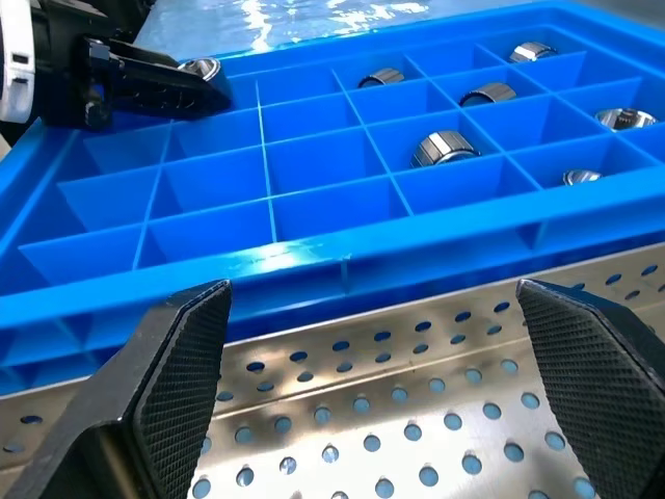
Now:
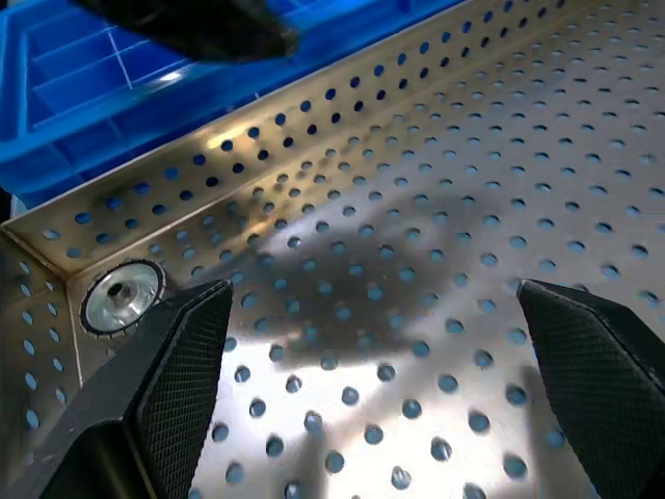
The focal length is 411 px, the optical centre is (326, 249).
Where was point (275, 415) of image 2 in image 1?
out of view
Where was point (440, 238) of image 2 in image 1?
out of view
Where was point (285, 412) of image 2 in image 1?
out of view
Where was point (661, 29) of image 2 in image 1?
out of view
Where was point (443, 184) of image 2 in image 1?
out of view
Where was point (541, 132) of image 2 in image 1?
out of view
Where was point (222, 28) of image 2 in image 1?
moved
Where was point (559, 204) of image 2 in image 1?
out of view
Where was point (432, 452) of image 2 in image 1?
out of view
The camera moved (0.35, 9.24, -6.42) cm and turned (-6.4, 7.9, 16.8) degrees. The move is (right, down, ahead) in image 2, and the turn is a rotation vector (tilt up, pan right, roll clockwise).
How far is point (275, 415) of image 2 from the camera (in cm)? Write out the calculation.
In image 1: out of view, so can't triangulate
Estimated depth ≈ 14.6 cm
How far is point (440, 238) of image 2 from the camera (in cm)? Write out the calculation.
In image 1: out of view, so can't triangulate
Estimated depth ≈ 17.7 cm
